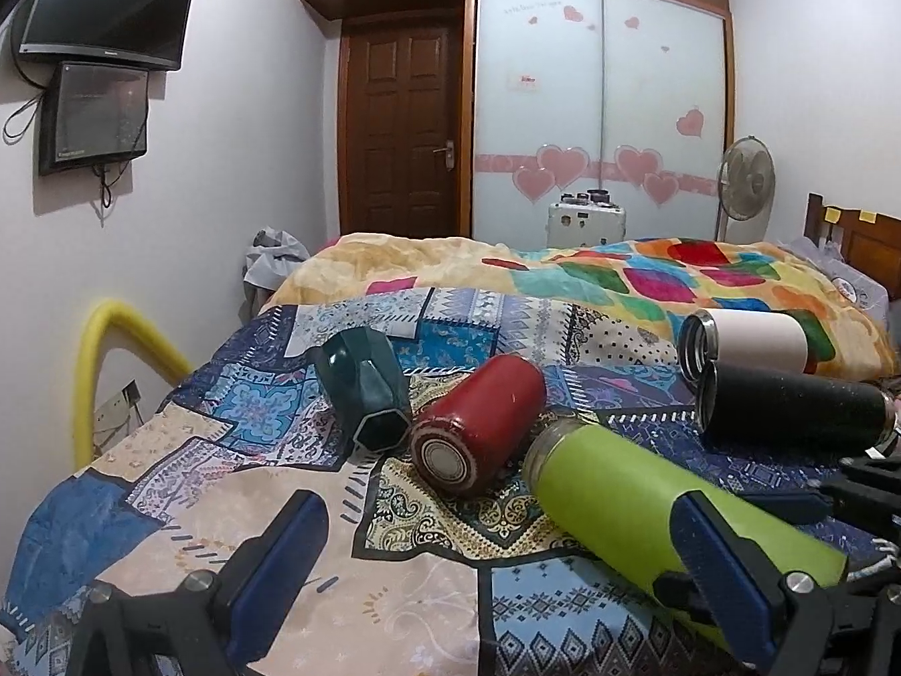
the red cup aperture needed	5.7 cm.
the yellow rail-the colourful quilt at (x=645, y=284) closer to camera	The colourful quilt.
